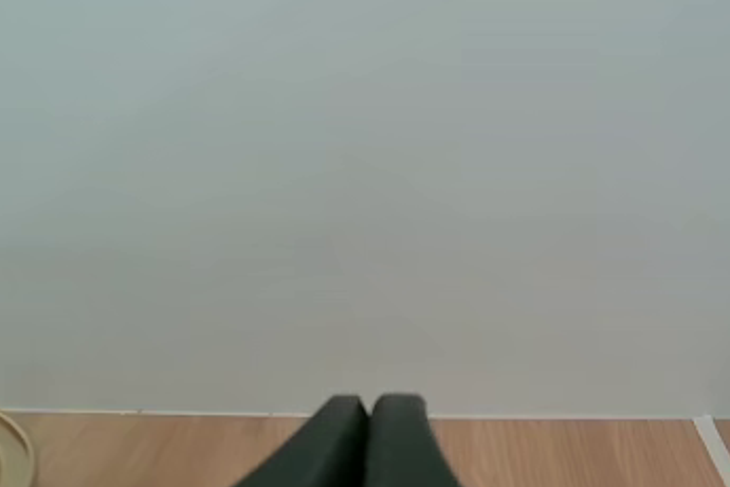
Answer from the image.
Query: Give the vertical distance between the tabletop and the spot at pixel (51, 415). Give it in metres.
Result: Its height is 0.00 m.
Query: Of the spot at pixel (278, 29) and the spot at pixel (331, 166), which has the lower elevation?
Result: It's the spot at pixel (331, 166).
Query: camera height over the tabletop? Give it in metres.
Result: The camera is at 0.27 m.
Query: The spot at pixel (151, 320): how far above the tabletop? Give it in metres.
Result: It's 0.06 m up.
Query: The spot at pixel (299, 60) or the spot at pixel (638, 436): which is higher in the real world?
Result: It's the spot at pixel (299, 60).
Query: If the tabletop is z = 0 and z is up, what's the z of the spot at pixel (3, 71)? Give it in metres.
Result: Its height is 0.21 m.
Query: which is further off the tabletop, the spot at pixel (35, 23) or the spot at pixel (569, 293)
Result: It's the spot at pixel (35, 23).
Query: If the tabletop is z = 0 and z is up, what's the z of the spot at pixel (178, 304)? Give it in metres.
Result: Its height is 0.07 m.
